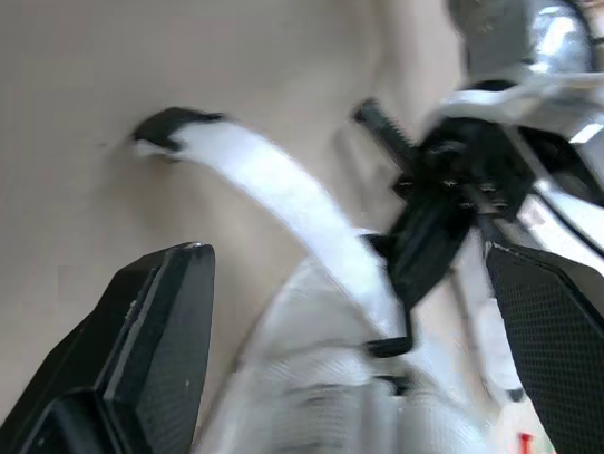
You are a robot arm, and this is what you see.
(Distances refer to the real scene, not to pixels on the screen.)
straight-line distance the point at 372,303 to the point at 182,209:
64 millimeters
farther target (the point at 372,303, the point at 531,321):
The point at 372,303
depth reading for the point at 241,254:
155 millimeters
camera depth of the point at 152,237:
125 millimeters
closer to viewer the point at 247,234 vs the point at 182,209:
The point at 182,209
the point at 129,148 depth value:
121 millimeters
